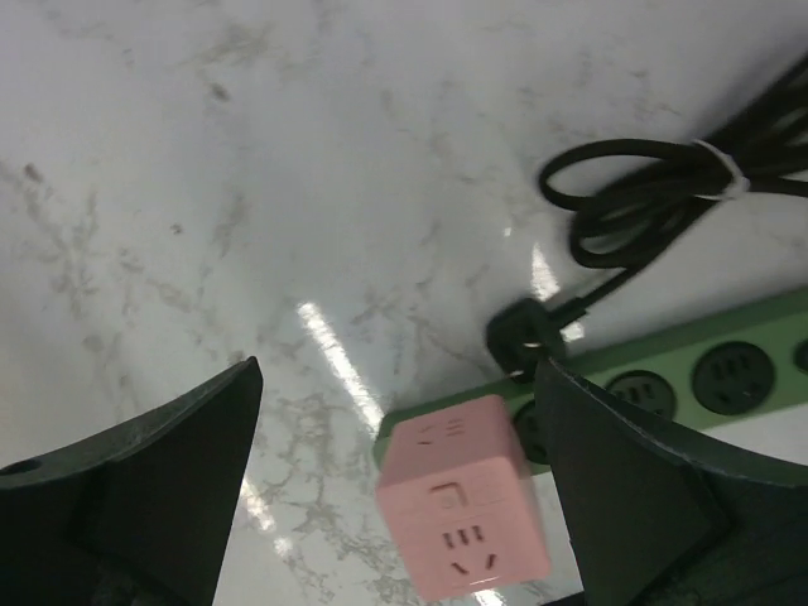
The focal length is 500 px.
[request] Shifting the pink plug which way, right or left in the camera view, would widen the horizontal gap between it and the green socket strip?
[reply] Left.
[request] To make the pink plug's bounding box enclose the green socket strip as well, do you extend it on the right or left side?
[reply] Right.
